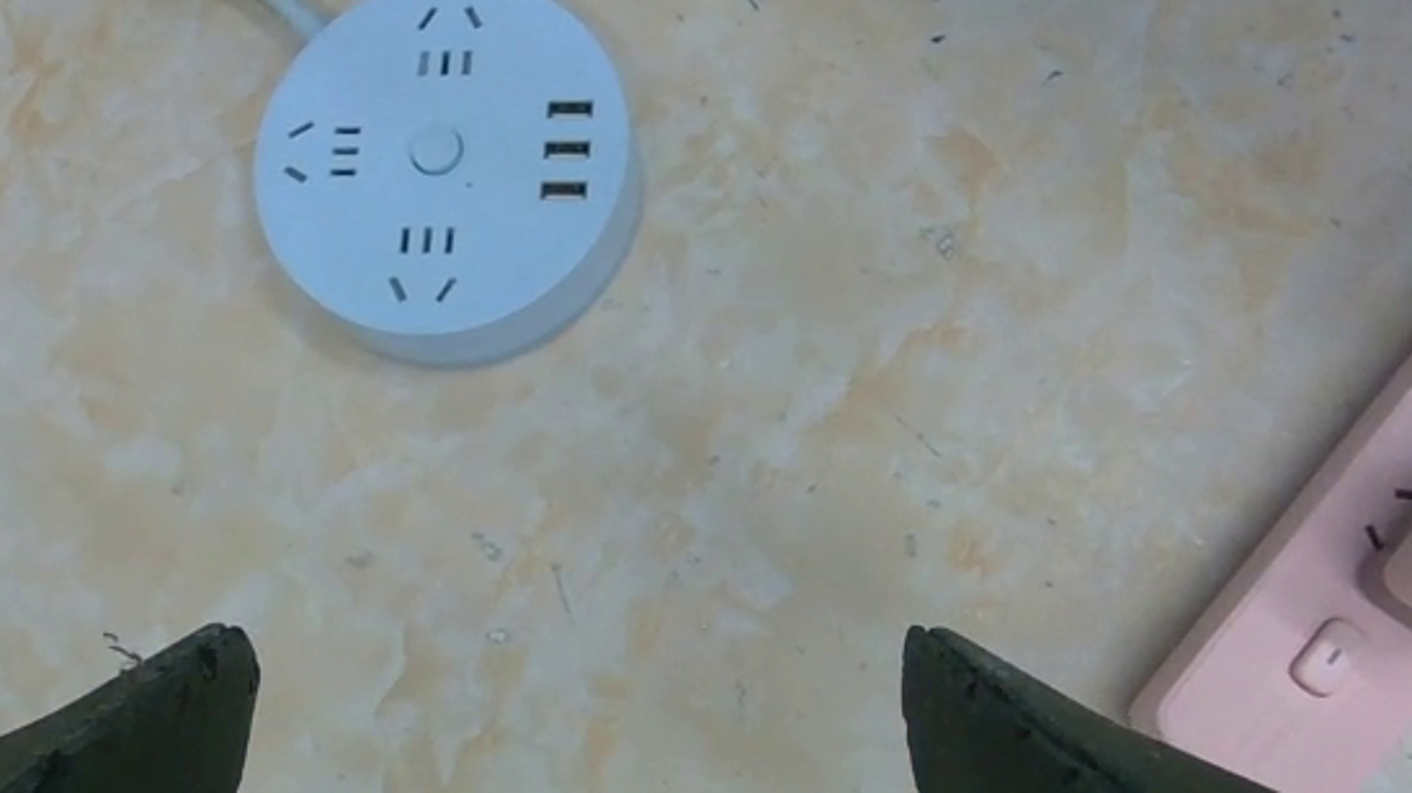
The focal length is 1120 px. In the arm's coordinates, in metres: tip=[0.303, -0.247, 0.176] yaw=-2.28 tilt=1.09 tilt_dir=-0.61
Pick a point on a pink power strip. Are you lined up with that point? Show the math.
Pink power strip: at (1297, 683)
Going straight down, the gripper lands at: (691, 703)
Error right in the image ≈ 0.141 m
Error up in the image ≈ 0.003 m
Image right, in the arm's axes = (cos(yaw), sin(yaw)) = (cos(-2.28), sin(-2.28)) = (-0.651, -0.759)
Image up, in the arm's axes = (-sin(yaw), cos(yaw)) = (0.759, -0.651)
Move = error right × image right + error up × image up = 0.141 × (-0.651, -0.759) + 0.003 × (0.759, -0.651) = (-0.090, -0.109) m
Goal = tip + move = (0.303, -0.247) + (-0.090, -0.109) = (0.213, -0.356) m
Length of the move = √((-0.090)² + (-0.109)²) = 0.141 m
Lined up (within 0.02 m)? 0.141 ≥ 0.02, so no
